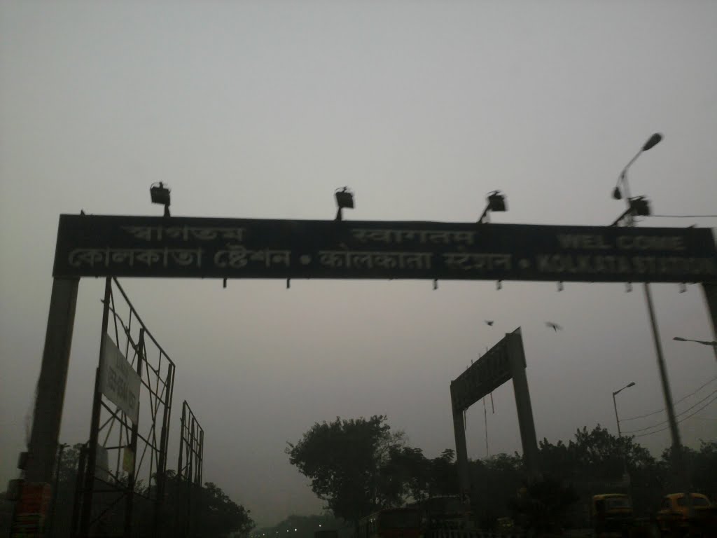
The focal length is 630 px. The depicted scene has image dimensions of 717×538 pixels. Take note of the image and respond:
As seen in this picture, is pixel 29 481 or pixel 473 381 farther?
pixel 473 381

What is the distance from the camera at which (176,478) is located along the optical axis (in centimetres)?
2352

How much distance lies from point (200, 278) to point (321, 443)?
170ft

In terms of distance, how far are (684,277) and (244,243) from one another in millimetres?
9898

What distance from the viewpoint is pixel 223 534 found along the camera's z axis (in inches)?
1975

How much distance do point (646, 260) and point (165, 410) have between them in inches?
516

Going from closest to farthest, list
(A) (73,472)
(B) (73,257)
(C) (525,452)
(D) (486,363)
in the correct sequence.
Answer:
(B) (73,257) < (C) (525,452) < (D) (486,363) < (A) (73,472)

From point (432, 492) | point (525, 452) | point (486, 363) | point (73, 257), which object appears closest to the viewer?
point (73, 257)

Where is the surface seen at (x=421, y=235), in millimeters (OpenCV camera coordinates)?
(1374, -729, 13875)

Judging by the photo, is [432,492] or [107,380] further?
[432,492]

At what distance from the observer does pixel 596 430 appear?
205 ft

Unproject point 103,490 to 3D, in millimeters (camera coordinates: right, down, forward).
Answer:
(-4735, 4111, 11742)

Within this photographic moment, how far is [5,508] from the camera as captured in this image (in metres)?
40.1

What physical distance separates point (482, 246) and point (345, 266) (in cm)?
312

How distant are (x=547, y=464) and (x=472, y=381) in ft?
122

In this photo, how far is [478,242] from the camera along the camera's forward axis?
46.1 feet

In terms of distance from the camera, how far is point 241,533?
75.2 m

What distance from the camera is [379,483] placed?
58.6 meters

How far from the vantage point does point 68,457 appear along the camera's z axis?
7394cm

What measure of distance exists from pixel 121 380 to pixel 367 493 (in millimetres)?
50279

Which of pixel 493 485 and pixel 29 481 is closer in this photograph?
pixel 29 481

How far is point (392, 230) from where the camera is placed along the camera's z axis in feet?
45.4

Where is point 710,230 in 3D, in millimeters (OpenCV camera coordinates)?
(8308, -918, 14945)
